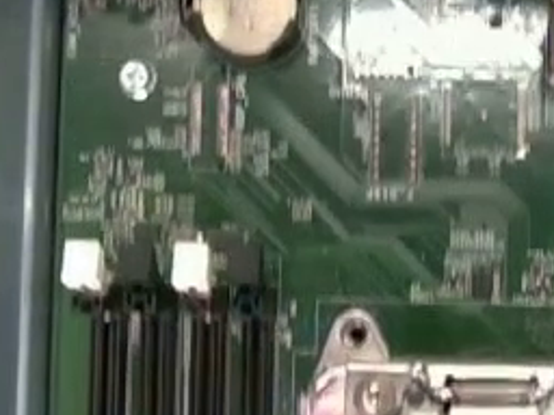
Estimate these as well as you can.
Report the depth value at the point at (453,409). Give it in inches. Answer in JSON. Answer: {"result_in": 6.4}
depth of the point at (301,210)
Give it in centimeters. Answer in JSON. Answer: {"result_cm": 18.0}
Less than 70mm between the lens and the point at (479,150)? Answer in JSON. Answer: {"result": false}
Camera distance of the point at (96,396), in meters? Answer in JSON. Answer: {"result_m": 0.179}
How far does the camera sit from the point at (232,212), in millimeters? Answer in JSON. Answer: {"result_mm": 183}
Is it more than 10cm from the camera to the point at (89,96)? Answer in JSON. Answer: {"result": true}
